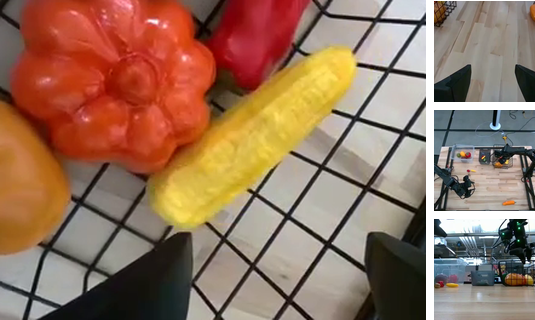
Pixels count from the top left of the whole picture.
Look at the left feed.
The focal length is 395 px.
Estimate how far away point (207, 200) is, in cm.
19.0
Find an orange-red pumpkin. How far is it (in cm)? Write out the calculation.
Pixel: (115, 73)
Endpoints: (21, 53), (209, 86)
Apparent span = sqrt((209 - 21)**2 + (86 - 53)**2) = 191 px
Physical span ~ 7.0 cm
Distance = focal length * physical span / apparent span = 395 * 7.0 / 191 = 14.5 cm
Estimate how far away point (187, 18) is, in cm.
15.7
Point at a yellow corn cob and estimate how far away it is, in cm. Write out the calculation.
Pixel: (254, 135)
Endpoints: (163, 217), (349, 49)
Apparent span = sqrt((349 - 163)**2 + (217 - 49)**2) = 251 px
Physical span ~ 12.0 cm
Distance = focal length * physical span / apparent span = 395 * 12.0 / 251 = 18.9 cm
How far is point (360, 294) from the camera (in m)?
0.31
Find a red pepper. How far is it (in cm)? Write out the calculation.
Pixel: (260, 21)
Endpoints: (226, 2), (294, 35)
Apparent span = sqrt((294 - 226)**2 + (35 - 2)**2) = 76 px
Physical span ~ 3.7 cm
Distance = focal length * physical span / apparent span = 395 * 3.7 / 76 = 19.2 cm
